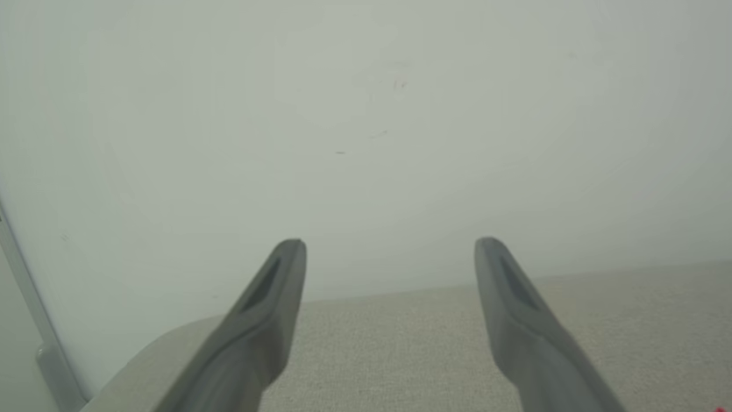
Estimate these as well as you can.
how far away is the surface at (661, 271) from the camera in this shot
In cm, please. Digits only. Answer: 47.5
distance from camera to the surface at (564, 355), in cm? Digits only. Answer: 6.6
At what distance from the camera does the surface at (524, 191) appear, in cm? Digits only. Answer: 67.8
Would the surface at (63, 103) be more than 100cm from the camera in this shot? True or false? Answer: False
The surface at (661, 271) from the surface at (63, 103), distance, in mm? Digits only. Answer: 901
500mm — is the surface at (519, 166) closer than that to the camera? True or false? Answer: False
